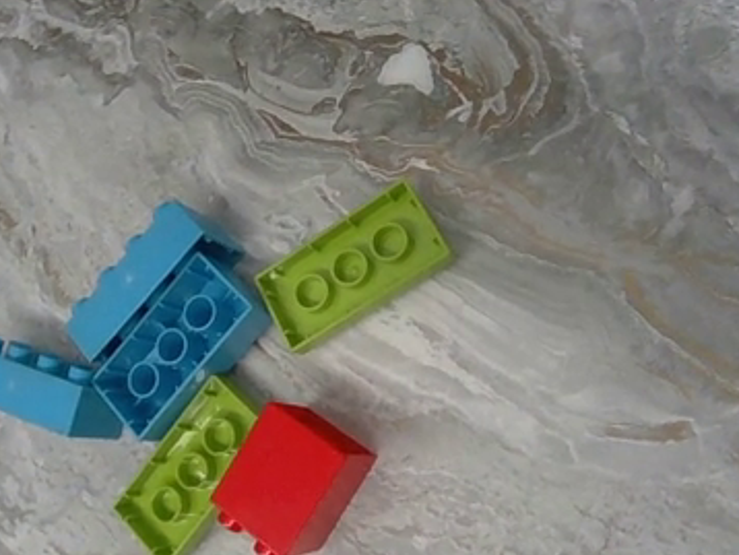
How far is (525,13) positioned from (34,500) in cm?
26.4

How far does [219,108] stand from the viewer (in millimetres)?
321

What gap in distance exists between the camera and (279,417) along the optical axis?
25.2 cm

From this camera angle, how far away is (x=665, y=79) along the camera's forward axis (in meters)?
0.268

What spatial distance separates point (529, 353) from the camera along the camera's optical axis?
0.263 meters

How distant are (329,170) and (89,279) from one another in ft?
0.366

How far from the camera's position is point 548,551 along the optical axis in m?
0.249

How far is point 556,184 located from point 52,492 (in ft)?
0.735

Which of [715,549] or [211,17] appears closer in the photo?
[715,549]

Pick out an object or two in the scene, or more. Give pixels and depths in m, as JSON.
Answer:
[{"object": "loose bricks", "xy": [170, 335], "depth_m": 0.283}]

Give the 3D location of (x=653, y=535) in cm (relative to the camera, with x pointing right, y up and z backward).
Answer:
(8.2, -7.5, -24.1)

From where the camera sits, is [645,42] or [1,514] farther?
[1,514]

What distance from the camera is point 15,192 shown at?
0.349 meters

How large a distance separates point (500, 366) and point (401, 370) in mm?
33

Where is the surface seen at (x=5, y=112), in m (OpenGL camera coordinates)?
(-0.169, 0.077, -0.360)

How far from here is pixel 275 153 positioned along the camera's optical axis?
1.013 ft

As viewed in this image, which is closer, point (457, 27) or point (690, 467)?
point (690, 467)

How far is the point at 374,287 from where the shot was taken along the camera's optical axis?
0.275 metres
